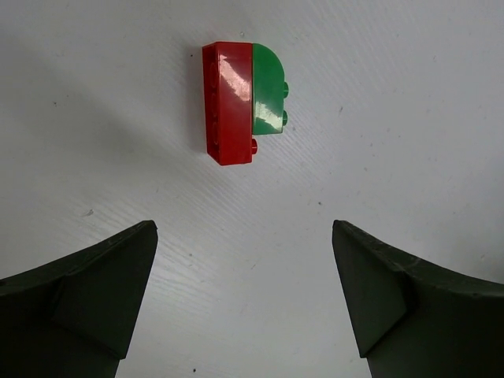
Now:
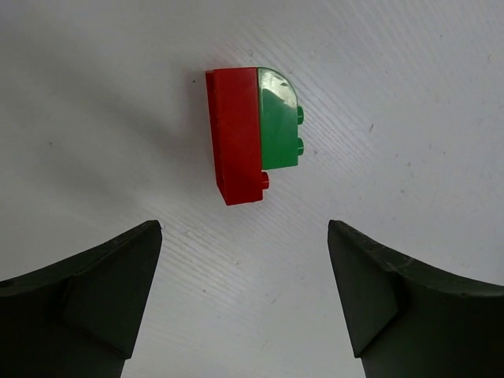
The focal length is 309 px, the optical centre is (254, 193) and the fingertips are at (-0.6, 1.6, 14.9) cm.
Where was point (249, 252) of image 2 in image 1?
[232, 218]
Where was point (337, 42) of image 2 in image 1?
[315, 33]
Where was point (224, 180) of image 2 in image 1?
[218, 144]
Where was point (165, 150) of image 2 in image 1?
[163, 115]
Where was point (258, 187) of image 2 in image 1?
[248, 151]
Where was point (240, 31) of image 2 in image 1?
[234, 14]
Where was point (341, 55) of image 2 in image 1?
[317, 44]
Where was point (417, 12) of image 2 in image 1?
[379, 13]
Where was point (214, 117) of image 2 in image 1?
[210, 88]
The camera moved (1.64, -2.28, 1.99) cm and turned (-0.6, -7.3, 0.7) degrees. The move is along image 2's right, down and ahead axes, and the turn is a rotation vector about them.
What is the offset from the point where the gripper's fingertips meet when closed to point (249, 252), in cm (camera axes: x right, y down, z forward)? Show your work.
In image 1: (232, 218)
Lens distortion: small
With the camera's turn undone = (232, 218) rotated by (0.6, 7.3, -0.7) degrees = (272, 215)
Parallax in y = 215 - 252 = -37 px
Pixels from centre = 215 - 193 = 22 px
Depth = (focal length * move down - pixels from centre * move ahead) / parallax = (309 * (-2.28) - 22 * 1.99) / (-37) = (-704.52 - 43.78) / (-37) = -748.3 / (-37) = 20.2 cm
Right of the camera = (x - centre x) * depth / focal length = (249 - 254) * 20.2 / 309 = -0.3 cm
Down from the camera = (y - centre y) * depth / focal length = (252 - 193) * 20.2 / 309 = 3.9 cm
From the fingertips = (right, down, depth) - fingertips = (-0.3, 3.9, 20.2) - (-0.6, 1.6, 14.9) = (0.3, 2.3, 5.3) cm
Is that point where the fingertips would close? no
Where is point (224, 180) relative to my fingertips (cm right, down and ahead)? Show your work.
In image 1: (218, 144)
Lens distortion: small
With the camera's turn undone = (218, 144) rotated by (0.6, 7.3, -0.7) degrees = (257, 141)
Parallax in y = 141 - 180 = -39 px
Pixels from centre = 141 - 193 = -52 px
Depth = (focal length * move down - pixels from centre * move ahead) / parallax = (309 * (-2.28) - (-52) * 1.99) / (-39) = (-704.52 - (-103.48)) / (-39) = -601.04 / (-39) = 15.4 cm
Right of the camera = (x - centre x) * depth / focal length = (224 - 254) * 15.4 / 309 = -1.5 cm
Down from the camera = (y - centre y) * depth / focal length = (180 - 193) * 15.4 / 309 = -0.6 cm
From the fingertips = (right, down, depth) - fingertips = (-1.5, -0.6, 15.4) - (-0.6, 1.6, 14.9) = (-0.9, -2.2, 0.5) cm
Is that point where the fingertips would close? no
